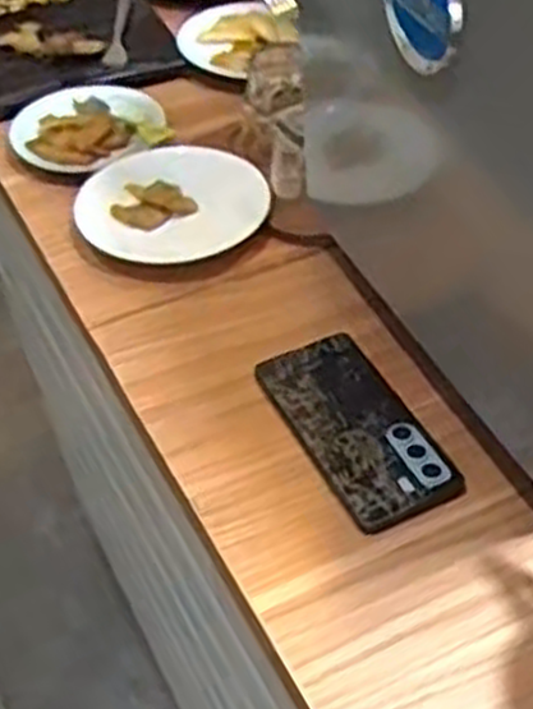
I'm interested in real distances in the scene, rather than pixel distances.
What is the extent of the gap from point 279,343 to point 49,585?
125.6 cm

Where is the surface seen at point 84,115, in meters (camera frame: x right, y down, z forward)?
(-0.159, -0.210, 0.942)

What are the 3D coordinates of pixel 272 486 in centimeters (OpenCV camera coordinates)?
(0.4, 8.6, 65.4)

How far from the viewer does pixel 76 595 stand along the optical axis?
6.009 ft

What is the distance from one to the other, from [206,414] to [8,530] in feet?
4.23

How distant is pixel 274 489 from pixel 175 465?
70 millimetres

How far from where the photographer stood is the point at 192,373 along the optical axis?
2.424 ft

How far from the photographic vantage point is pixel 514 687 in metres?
0.53

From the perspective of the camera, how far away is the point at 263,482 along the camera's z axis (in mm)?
659

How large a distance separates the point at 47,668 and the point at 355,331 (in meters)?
1.28

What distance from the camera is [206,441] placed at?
2.264 ft

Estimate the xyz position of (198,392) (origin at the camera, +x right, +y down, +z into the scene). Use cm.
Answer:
(-4.8, 2.8, 72.3)

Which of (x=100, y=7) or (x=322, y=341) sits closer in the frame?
(x=322, y=341)

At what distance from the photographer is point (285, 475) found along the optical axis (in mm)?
662

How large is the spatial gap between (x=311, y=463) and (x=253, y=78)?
0.38 m

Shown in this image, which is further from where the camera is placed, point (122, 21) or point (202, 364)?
point (122, 21)

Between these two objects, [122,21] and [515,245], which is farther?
[122,21]

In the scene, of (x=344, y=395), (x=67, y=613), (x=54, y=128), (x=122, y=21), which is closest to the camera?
(x=344, y=395)

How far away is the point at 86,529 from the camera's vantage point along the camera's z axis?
1865mm

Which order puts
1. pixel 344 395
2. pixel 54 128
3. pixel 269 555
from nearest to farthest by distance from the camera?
pixel 269 555, pixel 344 395, pixel 54 128

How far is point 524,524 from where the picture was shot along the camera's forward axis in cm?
61.7

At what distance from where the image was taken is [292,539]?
2.031 feet

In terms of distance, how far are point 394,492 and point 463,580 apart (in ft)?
0.24
